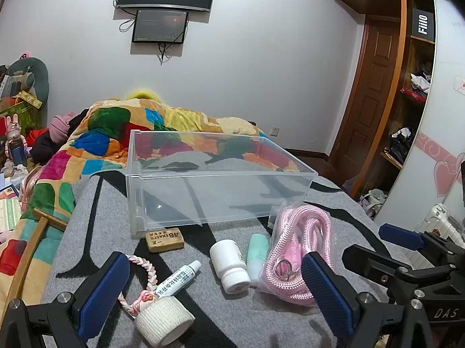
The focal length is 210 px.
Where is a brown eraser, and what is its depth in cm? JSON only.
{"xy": [164, 239], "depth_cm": 21.2}
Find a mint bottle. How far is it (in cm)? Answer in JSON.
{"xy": [256, 255], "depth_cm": 20.8}
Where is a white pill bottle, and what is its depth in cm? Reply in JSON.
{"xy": [229, 264], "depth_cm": 17.9}
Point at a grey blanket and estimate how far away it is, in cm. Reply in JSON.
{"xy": [248, 340], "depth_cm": 13.8}
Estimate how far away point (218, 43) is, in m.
1.371
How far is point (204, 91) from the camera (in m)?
1.618
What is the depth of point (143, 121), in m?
0.717
